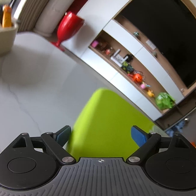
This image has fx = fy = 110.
I'd like the distance from the camera to the white marble table at 25,90. Report lengths in feet. No need to be exact.
=> 1
I'd like the distance from the camera to point 65,61. Report lengths in feet. No need to be exact.
=> 2
I'd like the distance from the camera to the red vase at 69,28. Report lengths in feet. No need to be exact.
=> 4
I'd like the distance from the camera to point 187,106. Report lengths in feet. No need to be exact.
=> 6
I'd like the distance from the camera to point 129,9. Report lengths in feet. No need to be exact.
=> 4
I'd like the distance from the camera to point 181,129. Report lengths in feet. No need to be exact.
=> 6
